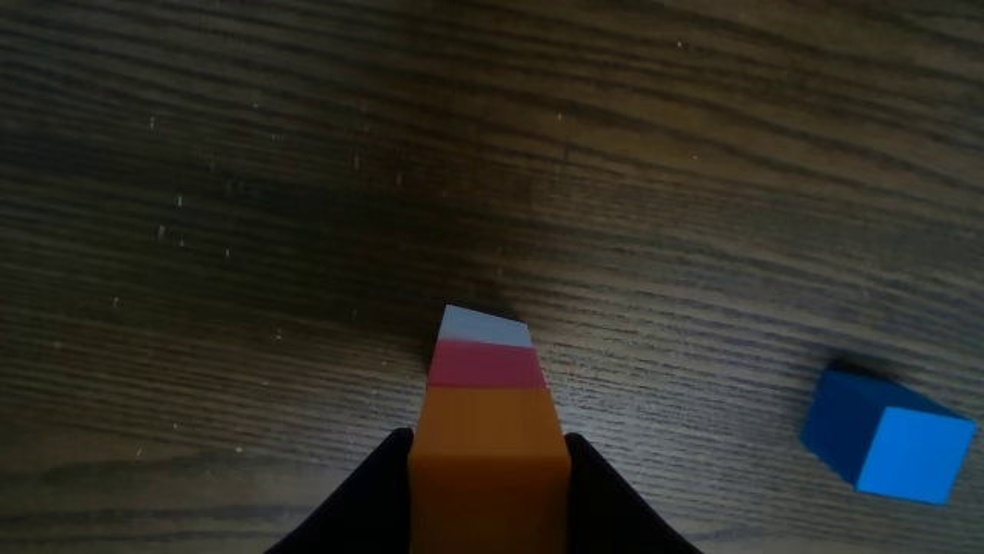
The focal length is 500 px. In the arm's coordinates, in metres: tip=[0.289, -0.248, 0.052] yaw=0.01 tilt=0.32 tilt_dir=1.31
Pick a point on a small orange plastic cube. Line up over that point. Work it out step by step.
Small orange plastic cube: pixel (485, 439)
Where the gripper would land: (482, 462)
Offset right in the picture ≈ 0.000 m
Offset up in the picture ≈ 0.011 m
Picture right, in the arm's axes = (cos(yaw), sin(yaw)) = (cos(0.01), sin(0.01)) = (1.000, 0.010)
Picture up, in the arm's axes = (-sin(yaw), cos(yaw)) = (-0.010, 1.000)
Move = offset right * picture right + offset up * picture up = 0.000 * (1.000, 0.010) + 0.011 * (-0.010, 1.000) = (0.000, 0.011) m
Target = tip + move = (0.289, -0.248) + (0.000, 0.011) = (0.289, -0.237) m
Length of the move = sqrt(0.000^2 + 0.011^2) = 0.011 m
Lined up to begin with (within 0.02 m)? 0.011 < 0.02, so yes
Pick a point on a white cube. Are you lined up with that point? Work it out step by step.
White cube: pixel (485, 327)
Where the gripper would land: (482, 462)
Offset right in the picture ≈ 0.002 m
Offset up in the picture ≈ 0.013 m
Picture right, in the arm's axes = (cos(yaw), sin(yaw)) = (cos(0.01), sin(0.01)) = (1.000, 0.010)
Picture up, in the arm's axes = (-sin(yaw), cos(yaw)) = (-0.010, 1.000)
Move = offset right * picture right + offset up * picture up = 0.002 * (1.000, 0.010) + 0.013 * (-0.010, 1.000) = (0.002, 0.013) m
Target = tip + move = (0.289, -0.248) + (0.002, 0.013) = (0.291, -0.235) m
Length of the move = sqrt(0.002^2 + 0.013^2) = 0.013 m
Lined up (within 0.02 m)? 0.013 < 0.02, so yes
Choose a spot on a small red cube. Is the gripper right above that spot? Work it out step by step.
Small red cube: pixel (485, 365)
Where the gripper would land: (482, 462)
Offset right in the picture ≈ 0.001 m
Offset up in the picture ≈ 0.012 m
Picture right, in the arm's axes = (cos(yaw), sin(yaw)) = (cos(0.01), sin(0.01)) = (1.000, 0.010)
Picture up, in the arm's axes = (-sin(yaw), cos(yaw)) = (-0.010, 1.000)
Move = offset right * picture right + offset up * picture up = 0.001 * (1.000, 0.010) + 0.012 * (-0.010, 1.000) = (0.001, 0.012) m
Target = tip + move = (0.289, -0.248) + (0.001, 0.012) = (0.290, -0.236) m
Length of the move = sqrt(0.001^2 + 0.012^2) = 0.012 m
Lined up (within 0.02 m)? 0.012 < 0.02, so yes
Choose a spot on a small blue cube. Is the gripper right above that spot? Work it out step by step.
Small blue cube: pixel (883, 439)
Where the gripper would land: (482, 462)
Offset right in the picture ≈ 0.111 m
Offset up in the picture ≈ -0.014 m, after correcting for the viewing angle (in raw pixels, the point is above the landing spot)
Picture right, in the arm's axes = (cos(yaw), sin(yaw)) = (cos(0.01), sin(0.01)) = (1.000, 0.010)
Picture up, in the arm's axes = (-sin(yaw), cos(yaw)) = (-0.010, 1.000)
Move = offset right * picture right + offset up * picture up = 0.111 * (1.000, 0.010) + (-0.014) * (-0.010, 1.000) = (0.111, -0.013) m
Target = tip + move = (0.289, -0.248) + (0.111, -0.013) = (0.400, -0.261) m
Length of the move = sqrt(0.111^2 + (-0.013)^2) = 0.112 m
Lined up (within 0.02 m)? 0.112 >= 0.02, so no
